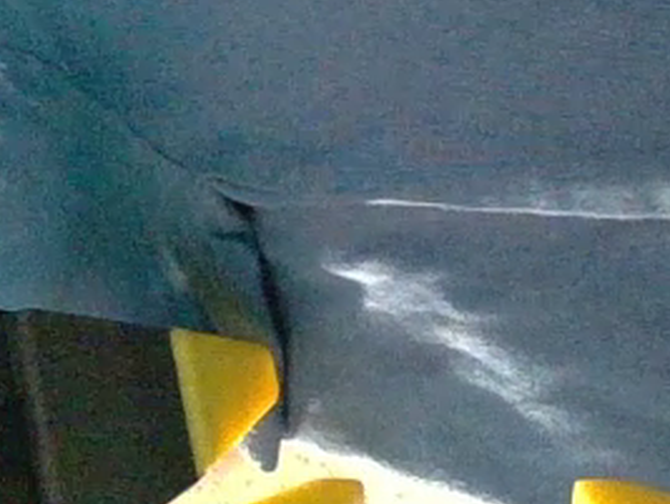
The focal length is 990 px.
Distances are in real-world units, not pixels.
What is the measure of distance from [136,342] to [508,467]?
0.313 feet

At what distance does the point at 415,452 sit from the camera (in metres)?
0.27

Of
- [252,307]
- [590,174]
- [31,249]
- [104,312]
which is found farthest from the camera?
[31,249]

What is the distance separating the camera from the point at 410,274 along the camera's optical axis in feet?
0.81

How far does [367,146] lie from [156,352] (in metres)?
0.07

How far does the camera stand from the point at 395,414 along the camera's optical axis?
0.886ft

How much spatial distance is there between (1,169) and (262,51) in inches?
5.86

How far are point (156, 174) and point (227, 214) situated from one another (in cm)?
3.1

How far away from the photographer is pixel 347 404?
0.929ft

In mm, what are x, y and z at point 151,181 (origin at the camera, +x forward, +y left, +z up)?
(300, 54, 21)

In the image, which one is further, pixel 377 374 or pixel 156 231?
pixel 156 231

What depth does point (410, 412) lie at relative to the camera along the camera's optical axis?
26.6cm

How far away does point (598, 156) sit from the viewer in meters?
0.20

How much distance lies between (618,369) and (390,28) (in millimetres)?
92

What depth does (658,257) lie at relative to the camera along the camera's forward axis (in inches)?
7.72

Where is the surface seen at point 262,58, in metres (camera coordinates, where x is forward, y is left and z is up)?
(0.257, 0.019, 0.050)

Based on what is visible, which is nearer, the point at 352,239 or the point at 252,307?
the point at 352,239

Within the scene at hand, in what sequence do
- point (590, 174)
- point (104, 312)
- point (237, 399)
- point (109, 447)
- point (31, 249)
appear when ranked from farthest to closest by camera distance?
point (31, 249), point (104, 312), point (237, 399), point (109, 447), point (590, 174)

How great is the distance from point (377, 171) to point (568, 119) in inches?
2.27

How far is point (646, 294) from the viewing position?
0.660 feet

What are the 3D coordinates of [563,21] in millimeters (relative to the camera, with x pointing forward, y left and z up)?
(192, -46, 46)

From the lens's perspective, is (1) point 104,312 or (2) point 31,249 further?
(2) point 31,249

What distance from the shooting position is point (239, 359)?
258 mm
